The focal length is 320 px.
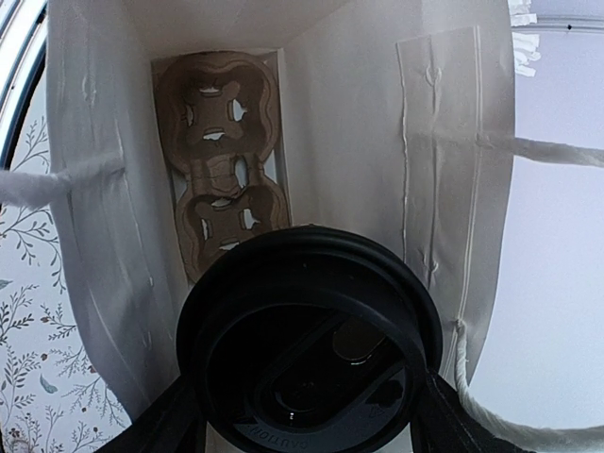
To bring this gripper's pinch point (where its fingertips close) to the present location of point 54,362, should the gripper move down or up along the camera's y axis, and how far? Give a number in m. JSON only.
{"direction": "down", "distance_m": 0.090}

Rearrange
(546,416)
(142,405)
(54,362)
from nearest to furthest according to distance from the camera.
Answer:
(142,405), (54,362), (546,416)

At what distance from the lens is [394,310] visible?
8.0 centimetres

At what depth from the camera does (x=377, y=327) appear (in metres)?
0.08

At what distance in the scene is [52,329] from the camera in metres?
0.24

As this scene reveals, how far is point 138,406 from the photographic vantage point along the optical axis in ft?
0.23

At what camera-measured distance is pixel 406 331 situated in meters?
0.08

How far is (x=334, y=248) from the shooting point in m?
0.09

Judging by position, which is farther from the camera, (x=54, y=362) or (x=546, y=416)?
(x=546, y=416)

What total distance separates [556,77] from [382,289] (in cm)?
47.0

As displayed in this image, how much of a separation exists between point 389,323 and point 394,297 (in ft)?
0.04

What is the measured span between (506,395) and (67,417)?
708mm

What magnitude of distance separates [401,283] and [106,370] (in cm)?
8.4

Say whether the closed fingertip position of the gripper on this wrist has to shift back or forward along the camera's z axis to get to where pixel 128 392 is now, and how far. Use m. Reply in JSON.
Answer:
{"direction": "back", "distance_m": 0.026}

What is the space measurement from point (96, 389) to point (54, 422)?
0.249 feet

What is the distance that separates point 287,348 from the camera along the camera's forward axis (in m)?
0.09

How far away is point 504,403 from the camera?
1.557 feet

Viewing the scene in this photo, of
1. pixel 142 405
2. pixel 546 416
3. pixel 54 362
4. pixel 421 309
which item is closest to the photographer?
pixel 142 405

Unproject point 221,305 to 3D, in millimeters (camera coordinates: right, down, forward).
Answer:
(-21, 21, 80)

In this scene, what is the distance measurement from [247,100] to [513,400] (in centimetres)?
67.1

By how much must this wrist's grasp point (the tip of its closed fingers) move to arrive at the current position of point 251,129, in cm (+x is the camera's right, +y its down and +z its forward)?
(-4.6, -13.3, 17.3)

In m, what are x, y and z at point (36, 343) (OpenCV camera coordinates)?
(-0.263, 0.117, 0.226)

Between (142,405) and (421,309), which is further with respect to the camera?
(421,309)

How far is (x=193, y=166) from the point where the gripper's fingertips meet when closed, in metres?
0.22

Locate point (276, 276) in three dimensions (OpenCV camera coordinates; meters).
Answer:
(-0.007, 0.013, 0.081)

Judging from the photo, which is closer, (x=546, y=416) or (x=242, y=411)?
(x=242, y=411)

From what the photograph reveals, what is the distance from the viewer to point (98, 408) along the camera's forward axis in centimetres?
27.7
